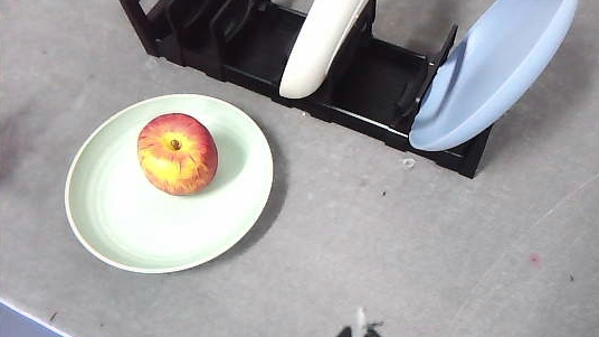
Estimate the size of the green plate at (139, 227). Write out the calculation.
Physical span ≈ 19.8 cm
Endpoints: (73, 231), (264, 135)
Span in pixels = √((264 - 73)² + (231 - 135)²) = 214 px
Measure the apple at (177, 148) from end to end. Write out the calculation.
Physical span ≈ 7.3 cm
Endpoints: (177, 113), (177, 194)
Span in pixels = 194 - 113 = 81 px
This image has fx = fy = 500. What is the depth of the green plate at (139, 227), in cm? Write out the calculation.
Distance = focal length × physical span / span in pixels = 500 × 19.8 / 214 = 46.3 cm
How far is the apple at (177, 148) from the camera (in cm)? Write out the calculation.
Distance = focal length × physical span / span in pixels = 500 × 7.3 / 81 = 45.1 cm
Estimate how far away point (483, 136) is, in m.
0.484
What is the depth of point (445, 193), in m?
0.509
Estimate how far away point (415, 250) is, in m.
0.485
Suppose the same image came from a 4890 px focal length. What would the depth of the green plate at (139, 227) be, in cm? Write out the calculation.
Distance = focal length × physical span / span in pixels = 4890 × 19.8 / 214 = 452.4 cm
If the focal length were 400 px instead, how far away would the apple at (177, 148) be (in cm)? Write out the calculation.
Distance = focal length × physical span / span in pixels = 400 × 7.3 / 81 = 36.0 cm
